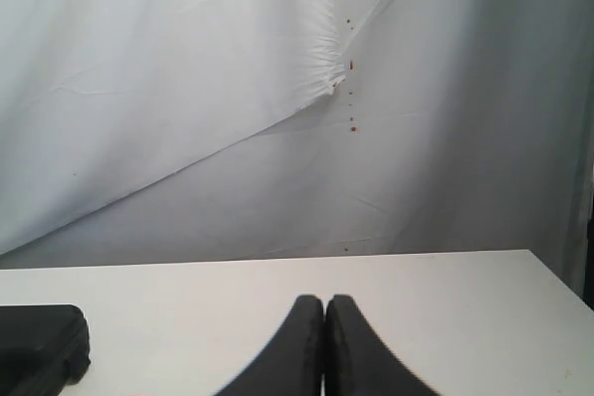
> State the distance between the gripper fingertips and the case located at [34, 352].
40.1 centimeters
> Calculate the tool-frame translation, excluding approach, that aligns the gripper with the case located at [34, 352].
left: 24.2 centimeters / down: 18.4 centimeters
